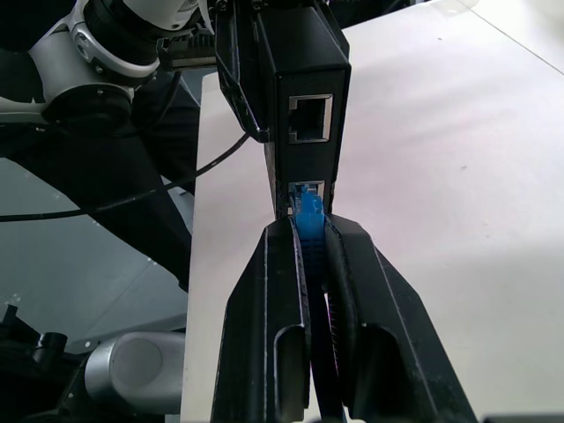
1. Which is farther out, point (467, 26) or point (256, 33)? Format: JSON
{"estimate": "point (467, 26)"}
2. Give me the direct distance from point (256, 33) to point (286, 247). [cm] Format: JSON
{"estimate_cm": 7}
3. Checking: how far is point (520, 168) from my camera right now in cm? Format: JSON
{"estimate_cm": 27}
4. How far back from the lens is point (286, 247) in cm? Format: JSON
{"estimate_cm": 7}
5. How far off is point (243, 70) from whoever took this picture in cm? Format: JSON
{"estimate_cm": 10}
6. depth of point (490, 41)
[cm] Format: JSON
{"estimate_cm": 39}
